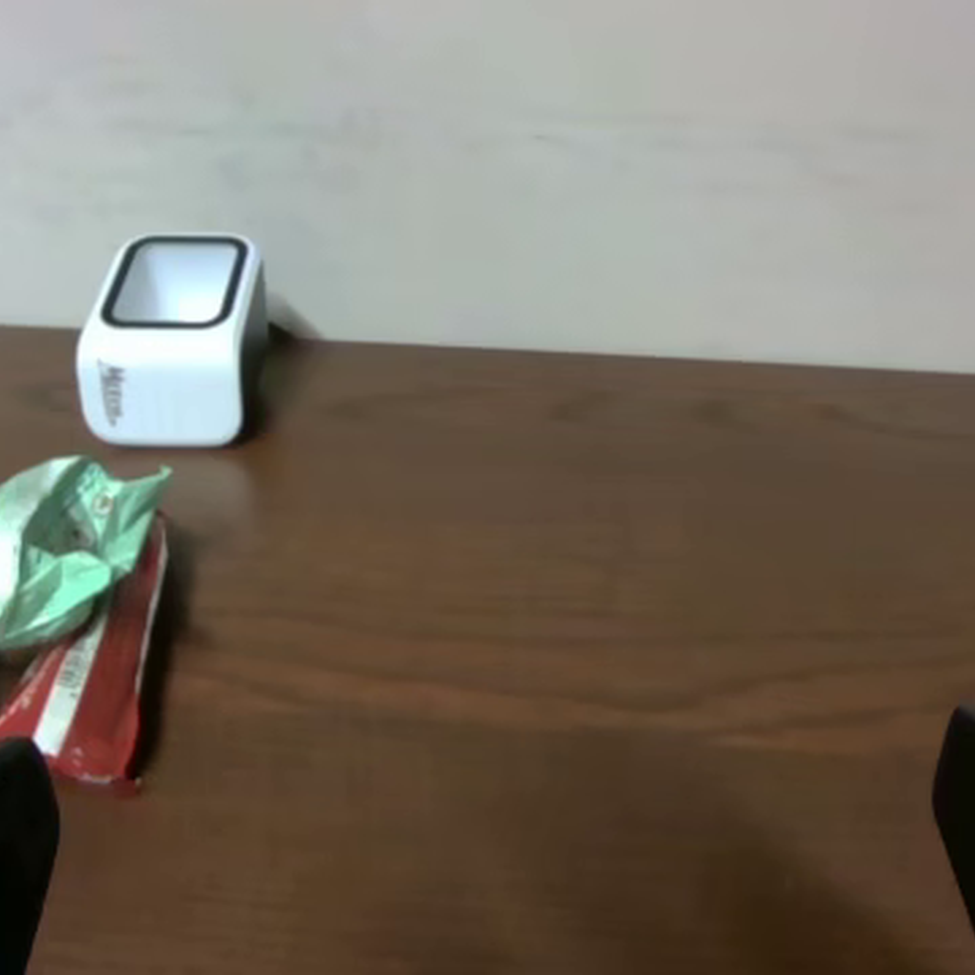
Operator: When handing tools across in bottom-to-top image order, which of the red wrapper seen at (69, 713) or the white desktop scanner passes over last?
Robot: the white desktop scanner
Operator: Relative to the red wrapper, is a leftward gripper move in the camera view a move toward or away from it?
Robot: toward
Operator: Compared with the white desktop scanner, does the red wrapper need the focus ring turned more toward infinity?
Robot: no
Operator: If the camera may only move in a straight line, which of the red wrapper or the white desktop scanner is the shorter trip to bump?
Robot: the red wrapper
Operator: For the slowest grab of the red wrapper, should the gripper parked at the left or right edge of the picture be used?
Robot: right
